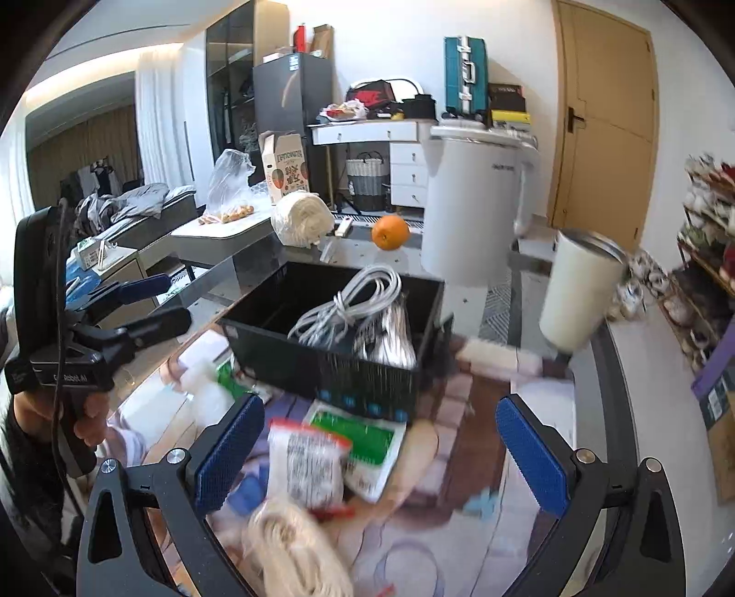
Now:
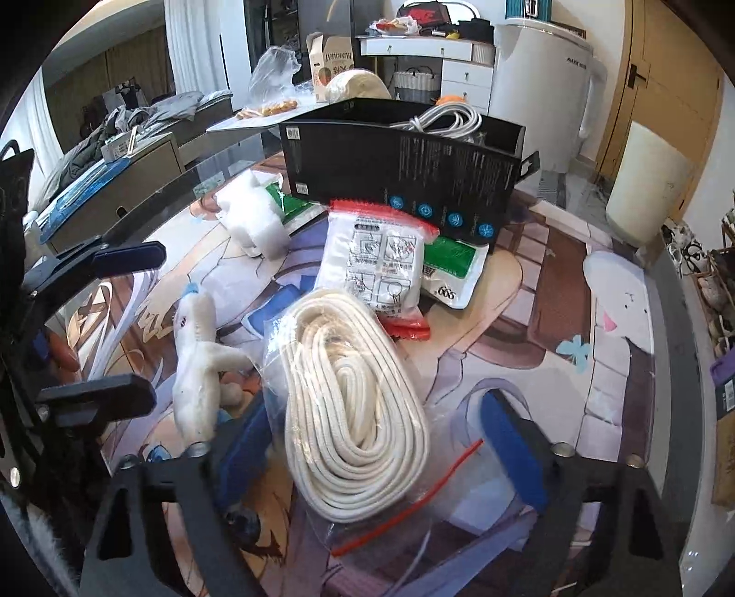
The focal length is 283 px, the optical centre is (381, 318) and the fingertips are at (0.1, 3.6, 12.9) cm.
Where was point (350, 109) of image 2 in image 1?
[283, 278]
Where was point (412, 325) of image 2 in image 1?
[340, 511]
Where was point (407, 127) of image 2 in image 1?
[331, 309]
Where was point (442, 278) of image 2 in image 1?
[361, 473]
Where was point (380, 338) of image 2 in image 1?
[313, 536]
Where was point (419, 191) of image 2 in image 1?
[341, 388]
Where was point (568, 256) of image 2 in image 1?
[488, 406]
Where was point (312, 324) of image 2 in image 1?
[270, 522]
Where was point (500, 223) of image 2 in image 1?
[412, 411]
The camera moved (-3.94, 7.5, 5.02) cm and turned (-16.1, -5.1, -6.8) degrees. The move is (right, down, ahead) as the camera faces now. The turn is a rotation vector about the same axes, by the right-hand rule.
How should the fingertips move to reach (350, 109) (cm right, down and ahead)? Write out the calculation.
Match in image 1: (283, 278)
Lens distortion: too large to triangulate
Depth by eye ≈ 22.8 cm
Right of the camera ≈ -3.1 cm
Down from the camera ≈ -21.2 cm
From the fingertips = (right, down, depth) - fingertips = (-3.1, -21.2, 22.8) - (0.1, 3.6, 12.9) = (-3.2, -24.8, 9.9) cm
Would closing now pinch that exact spot? no
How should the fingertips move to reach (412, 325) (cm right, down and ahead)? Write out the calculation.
Match in image 1: (340, 511)
Lens distortion: too large to triangulate
Depth by eye ≈ 13.6 cm
Right of the camera = (x - centre x) * depth / focal length = (412 - 381) * 13.6 / 283 = 1.5 cm
Down from the camera = (y - centre y) * depth / focal length = (325 - 318) * 13.6 / 283 = 0.3 cm
From the fingertips = (right, down, depth) - fingertips = (1.5, 0.3, 13.6) - (0.1, 3.6, 12.9) = (1.4, -3.3, 0.7) cm
Would closing now pinch that exact spot? no
